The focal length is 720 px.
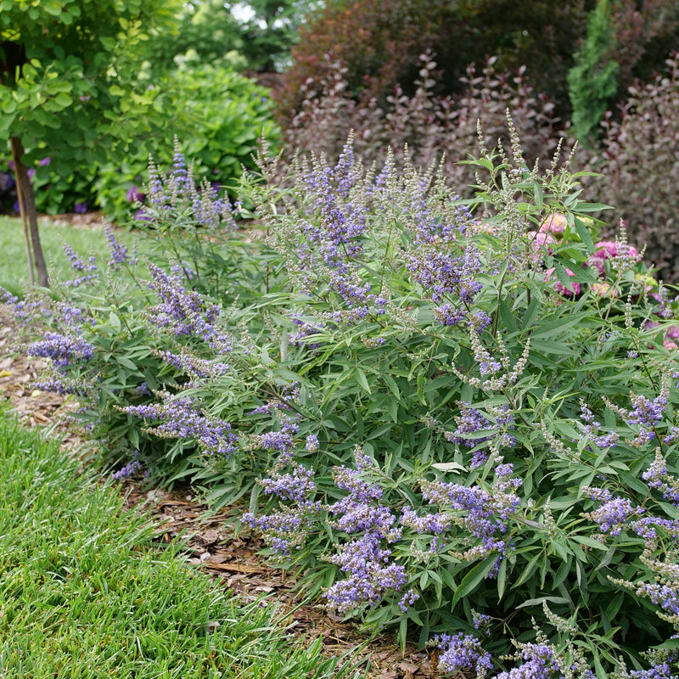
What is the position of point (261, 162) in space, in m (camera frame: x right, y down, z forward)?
(-0.40, -0.91, 3.66)

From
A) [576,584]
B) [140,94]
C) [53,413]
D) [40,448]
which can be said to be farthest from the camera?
[140,94]

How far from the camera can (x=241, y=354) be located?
2926 mm

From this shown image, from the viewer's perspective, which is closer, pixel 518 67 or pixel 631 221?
pixel 631 221

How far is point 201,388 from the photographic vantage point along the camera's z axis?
9.84ft

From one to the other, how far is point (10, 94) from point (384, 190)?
3182 mm

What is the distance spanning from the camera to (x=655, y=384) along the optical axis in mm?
2705

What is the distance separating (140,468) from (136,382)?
17.5 inches

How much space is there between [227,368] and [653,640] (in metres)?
1.81

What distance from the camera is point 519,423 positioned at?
8.43ft

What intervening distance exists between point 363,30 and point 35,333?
6370 millimetres

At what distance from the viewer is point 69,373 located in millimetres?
3742

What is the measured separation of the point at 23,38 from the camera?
211 inches

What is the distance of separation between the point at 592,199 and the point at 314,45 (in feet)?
14.4

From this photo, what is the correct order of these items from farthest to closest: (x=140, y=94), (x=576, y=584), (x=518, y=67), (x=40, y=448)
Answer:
(x=518, y=67) > (x=140, y=94) > (x=40, y=448) > (x=576, y=584)

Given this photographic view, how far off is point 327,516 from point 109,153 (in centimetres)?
414

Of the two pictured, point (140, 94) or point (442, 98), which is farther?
point (442, 98)

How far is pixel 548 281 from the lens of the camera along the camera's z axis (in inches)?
119

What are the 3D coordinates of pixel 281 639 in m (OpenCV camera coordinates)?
(-0.22, 1.11, 2.65)

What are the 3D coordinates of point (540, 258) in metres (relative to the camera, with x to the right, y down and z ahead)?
(0.74, -0.30, 2.64)

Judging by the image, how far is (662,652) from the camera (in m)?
2.12

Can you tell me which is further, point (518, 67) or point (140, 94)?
point (518, 67)

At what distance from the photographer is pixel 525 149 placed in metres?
7.07
